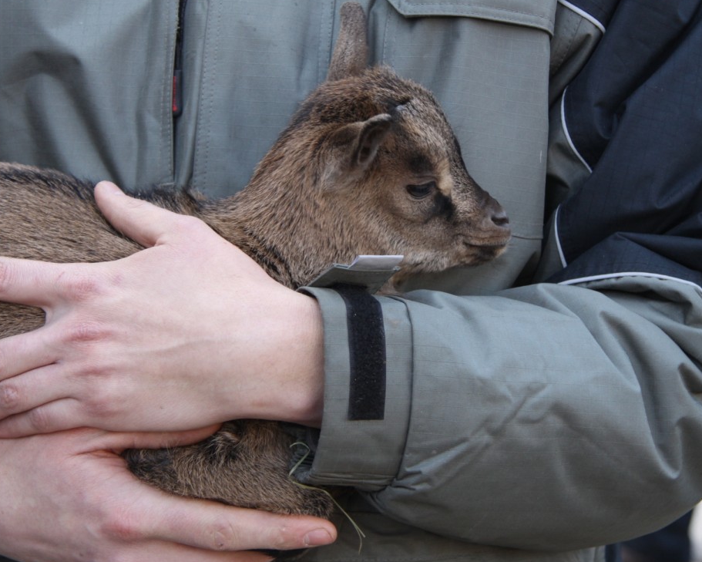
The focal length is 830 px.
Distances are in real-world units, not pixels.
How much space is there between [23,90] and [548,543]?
83.7 inches

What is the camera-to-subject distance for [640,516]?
2.25 m

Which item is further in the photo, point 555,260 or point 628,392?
point 555,260

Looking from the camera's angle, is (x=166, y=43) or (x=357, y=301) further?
(x=166, y=43)

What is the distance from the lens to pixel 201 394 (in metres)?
2.10

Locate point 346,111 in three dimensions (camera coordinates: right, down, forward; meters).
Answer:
(-0.02, -0.60, 2.95)

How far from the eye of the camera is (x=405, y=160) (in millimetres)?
3047

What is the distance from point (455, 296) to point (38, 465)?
1.20 meters

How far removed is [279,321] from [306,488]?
0.61m

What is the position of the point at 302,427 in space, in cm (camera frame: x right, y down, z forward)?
(-14, 43, 246)

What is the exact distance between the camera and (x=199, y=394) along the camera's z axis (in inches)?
82.7

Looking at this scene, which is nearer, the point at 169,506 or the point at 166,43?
the point at 169,506

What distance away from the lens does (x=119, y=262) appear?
2.17 metres

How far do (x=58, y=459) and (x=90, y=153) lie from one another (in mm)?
1075

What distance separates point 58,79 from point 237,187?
69 cm

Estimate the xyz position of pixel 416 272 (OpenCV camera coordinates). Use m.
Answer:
(0.25, -0.03, 3.11)

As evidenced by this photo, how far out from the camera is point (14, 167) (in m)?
2.69

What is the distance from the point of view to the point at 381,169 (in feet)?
10.00

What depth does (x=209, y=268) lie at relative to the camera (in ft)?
7.20

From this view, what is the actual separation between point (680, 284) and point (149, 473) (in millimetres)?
1570

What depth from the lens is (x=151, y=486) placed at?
2244 millimetres
